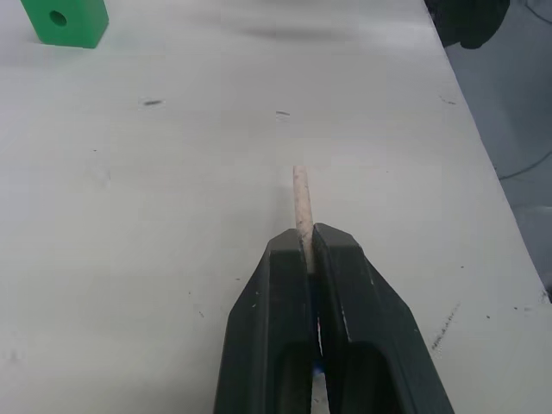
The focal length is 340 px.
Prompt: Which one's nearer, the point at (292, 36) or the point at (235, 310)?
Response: point at (235, 310)

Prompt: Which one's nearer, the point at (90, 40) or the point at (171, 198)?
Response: point at (171, 198)

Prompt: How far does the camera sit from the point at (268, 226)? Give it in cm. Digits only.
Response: 12.3

